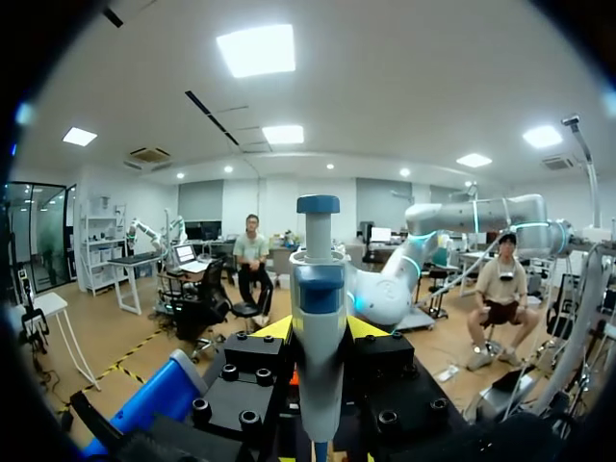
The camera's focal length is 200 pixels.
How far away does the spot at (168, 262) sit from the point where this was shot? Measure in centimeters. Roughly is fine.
roughly 226 cm
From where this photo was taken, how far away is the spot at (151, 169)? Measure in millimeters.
roughly 3272 mm
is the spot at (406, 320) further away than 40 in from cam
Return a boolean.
true
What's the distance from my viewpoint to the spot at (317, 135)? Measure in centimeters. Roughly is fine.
roughly 300 cm
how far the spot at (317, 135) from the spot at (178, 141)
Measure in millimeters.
roughly 2332 mm
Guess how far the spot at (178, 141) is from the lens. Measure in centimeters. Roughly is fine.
roughly 248 cm
